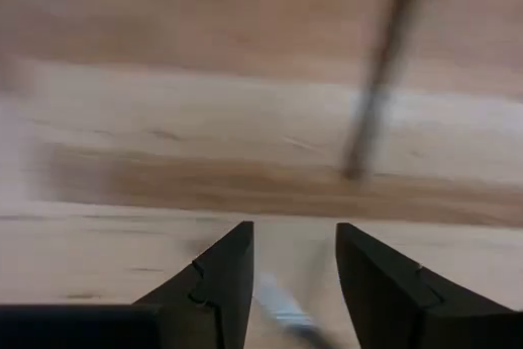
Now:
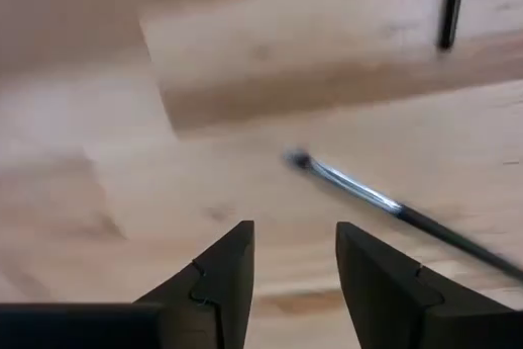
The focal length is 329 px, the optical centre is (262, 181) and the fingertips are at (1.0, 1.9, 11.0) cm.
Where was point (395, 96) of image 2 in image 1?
[297, 212]
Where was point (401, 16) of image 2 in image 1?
[310, 136]
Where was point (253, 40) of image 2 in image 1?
[157, 121]
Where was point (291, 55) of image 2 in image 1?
[196, 145]
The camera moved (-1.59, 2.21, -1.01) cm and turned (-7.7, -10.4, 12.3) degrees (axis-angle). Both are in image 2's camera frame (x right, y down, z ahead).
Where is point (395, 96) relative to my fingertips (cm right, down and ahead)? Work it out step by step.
Same point in image 1: (297, 212)
Lens distortion: small
Corrected for the turn = (297, 212) rotated by (7.7, 10.4, -12.3) degrees = (360, 153)
Disparity in y = 153 − 96 = 57 px
Pixels from centre = 153 − 181 = -28 px
Depth = (focal length × move down − pixels from centre × move ahead) / disparity = (329 × 2.21 − (-28) × (-1.01)) / 57 = (727.09 − 28.28) / 57 = 698.81 / 57 = 12.3 cm
Right of the camera = (x − centre x) × depth / focal length = (395 − 262) × 12.3 / 329 = 5.0 cm
Down from the camera = (y − centre y) × depth / focal length = (96 − 181) × 12.3 / 329 = -3.2 cm
From the fingertips = (right, down, depth) − fingertips = (5.0, -3.2, 12.3) − (1.0, 1.9, 11.0) = (4.0, -5.1, 1.3) cm
Would the fingertips close on that exact spot? no
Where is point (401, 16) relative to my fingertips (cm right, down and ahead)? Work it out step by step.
Same point in image 1: (310, 136)
Lens distortion: small
Corrected for the turn = (310, 136) rotated by (7.7, 10.4, -12.3) degrees = (359, 70)
Disparity in y = 70 − 16 = 54 px
Pixels from centre = 70 − 181 = -111 px
Depth = (focal length × move down − pixels from centre × move ahead) / disparity = (329 × 2.21 − (-111) × (-1.01)) / 54 = (727.09 − 112.11) / 54 = 614.98 / 54 = 11.4 cm
Right of the camera = (x − centre x) × depth / focal length = (401 − 262) × 11.4 / 329 = 4.8 cm
Down from the camera = (y − centre y) × depth / focal length = (16 − 181) × 11.4 / 329 = -5.7 cm
From the fingertips = (right, down, depth) − fingertips = (4.8, -5.7, 11.4) − (1.0, 1.9, 11.0) = (3.8, -7.6, 0.4) cm
Would the fingertips close on that exact spot? no
